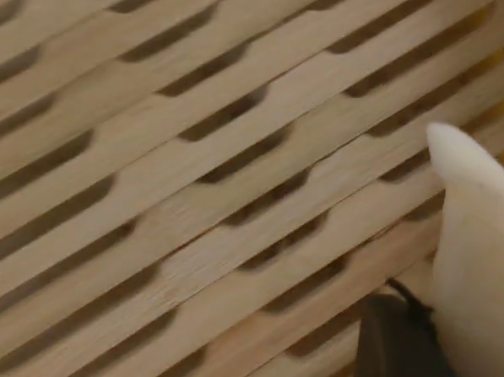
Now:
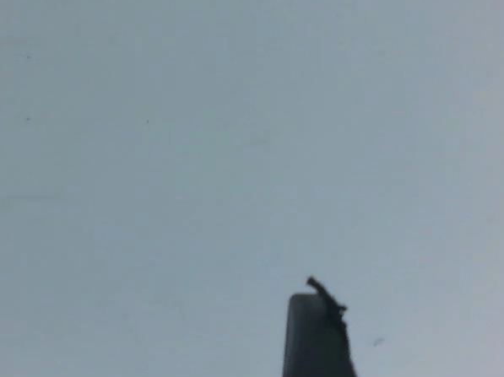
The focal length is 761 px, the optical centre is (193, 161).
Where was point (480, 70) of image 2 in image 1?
out of view
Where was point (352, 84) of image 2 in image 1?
out of view
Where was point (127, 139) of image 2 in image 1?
out of view
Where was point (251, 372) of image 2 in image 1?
out of view
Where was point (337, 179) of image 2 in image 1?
out of view
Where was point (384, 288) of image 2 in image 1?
out of view
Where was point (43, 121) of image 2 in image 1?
out of view
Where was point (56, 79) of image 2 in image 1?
out of view
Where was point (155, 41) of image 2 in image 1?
out of view
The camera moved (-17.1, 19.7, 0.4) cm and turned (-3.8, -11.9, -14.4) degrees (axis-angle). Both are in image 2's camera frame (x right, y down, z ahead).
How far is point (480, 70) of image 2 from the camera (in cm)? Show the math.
Match in image 1: out of view, so can't triangulate
Depth by eye ≈ 26.3 cm
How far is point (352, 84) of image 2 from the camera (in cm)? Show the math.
Match in image 1: out of view, so can't triangulate
Depth by eye ≈ 26.5 cm
